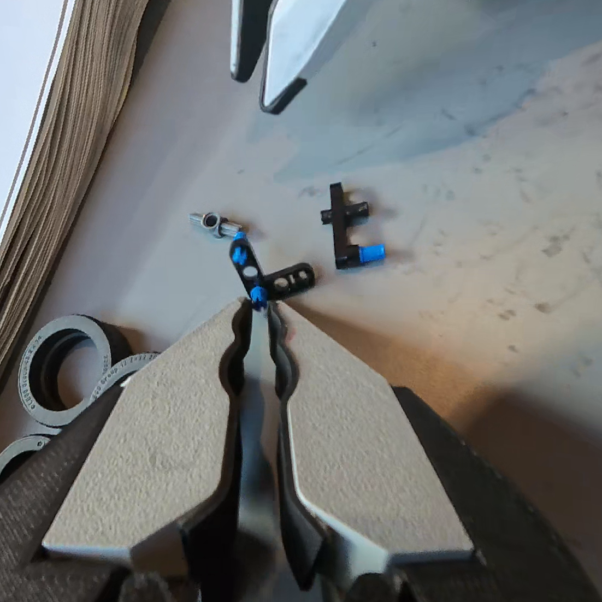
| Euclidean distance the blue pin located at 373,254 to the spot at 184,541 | 10.7 cm |
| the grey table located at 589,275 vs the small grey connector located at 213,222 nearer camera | The grey table |
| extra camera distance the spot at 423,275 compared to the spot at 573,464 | 2.7 cm |
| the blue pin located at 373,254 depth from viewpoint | 14.8 cm |
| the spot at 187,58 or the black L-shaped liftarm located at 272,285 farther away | The spot at 187,58 |
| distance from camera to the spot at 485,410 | 13.0 cm |
